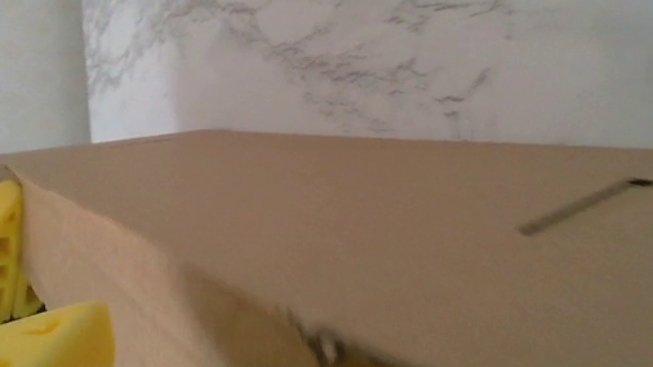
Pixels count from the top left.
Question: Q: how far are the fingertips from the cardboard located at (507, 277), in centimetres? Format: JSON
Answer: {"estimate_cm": 4.1}

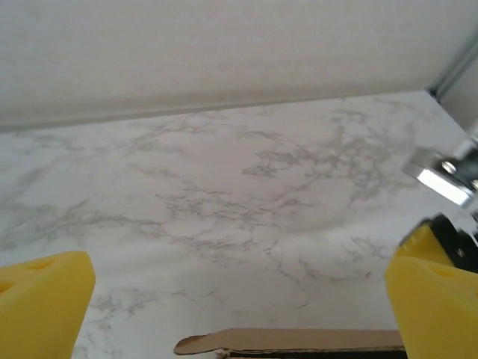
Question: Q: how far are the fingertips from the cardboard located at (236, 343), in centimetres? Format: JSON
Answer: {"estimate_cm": 13.0}

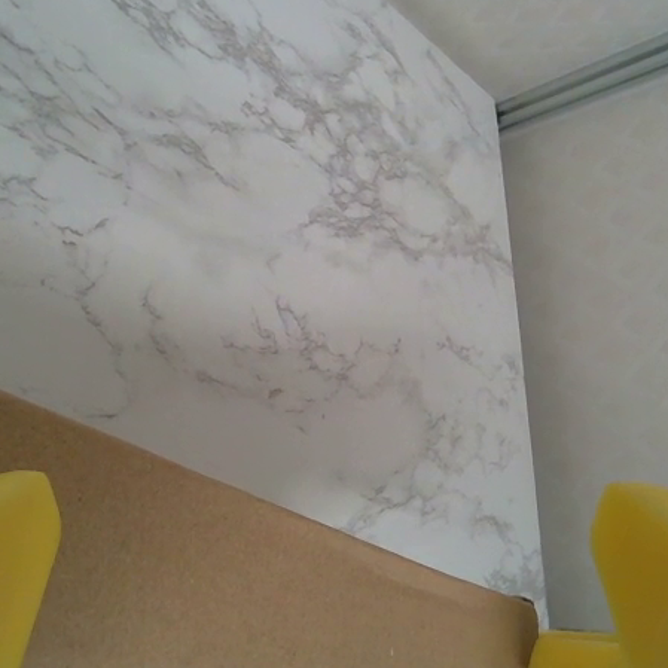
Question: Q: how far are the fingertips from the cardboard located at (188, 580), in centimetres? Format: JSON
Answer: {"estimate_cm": 5.0}

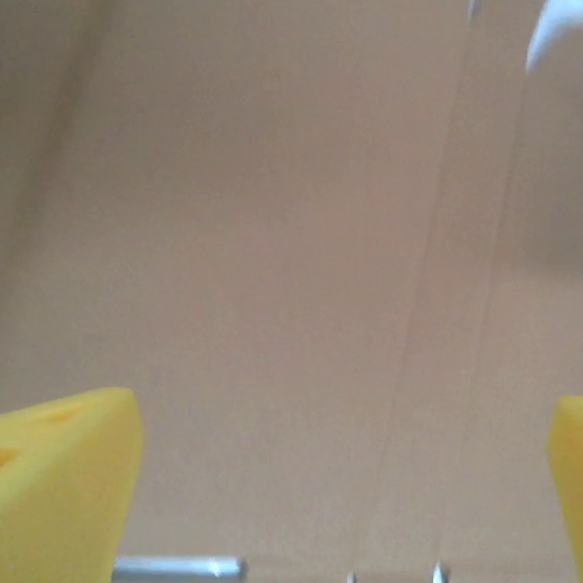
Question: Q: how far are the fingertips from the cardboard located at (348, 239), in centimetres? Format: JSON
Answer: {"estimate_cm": 14.4}

